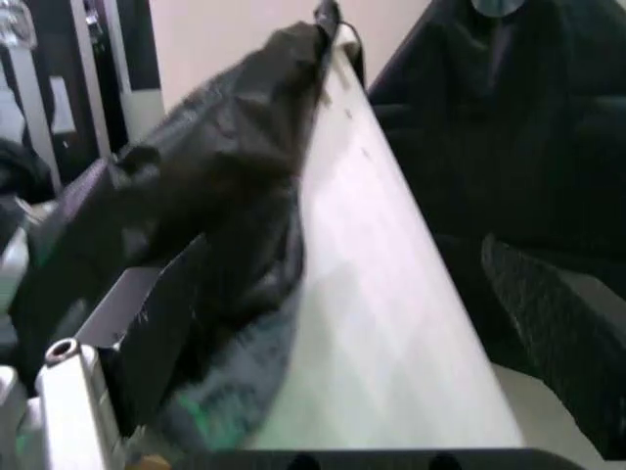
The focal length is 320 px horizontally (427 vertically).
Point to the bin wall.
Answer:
(377, 295)

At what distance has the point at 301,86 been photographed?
0.16 m

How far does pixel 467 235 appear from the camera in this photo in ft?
1.24

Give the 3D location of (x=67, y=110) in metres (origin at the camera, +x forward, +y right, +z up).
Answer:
(0.915, -0.699, 0.278)

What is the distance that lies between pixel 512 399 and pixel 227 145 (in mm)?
428

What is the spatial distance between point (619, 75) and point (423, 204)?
196 mm

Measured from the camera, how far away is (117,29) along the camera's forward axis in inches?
47.21

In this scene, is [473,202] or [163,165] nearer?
[163,165]

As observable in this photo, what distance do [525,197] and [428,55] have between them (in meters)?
0.16

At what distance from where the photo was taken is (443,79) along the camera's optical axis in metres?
0.36

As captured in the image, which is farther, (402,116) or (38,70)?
(38,70)

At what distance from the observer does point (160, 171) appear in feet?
0.43

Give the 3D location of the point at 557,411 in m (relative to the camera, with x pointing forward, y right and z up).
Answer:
(0.374, 0.299, -0.156)

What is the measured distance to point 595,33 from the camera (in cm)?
29.1

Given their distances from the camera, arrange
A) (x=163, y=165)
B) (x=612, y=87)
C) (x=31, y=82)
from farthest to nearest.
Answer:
1. (x=31, y=82)
2. (x=612, y=87)
3. (x=163, y=165)

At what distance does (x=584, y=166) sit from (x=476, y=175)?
3.77 inches

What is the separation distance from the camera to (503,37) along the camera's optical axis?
325 mm

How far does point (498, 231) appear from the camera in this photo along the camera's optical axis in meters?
0.36
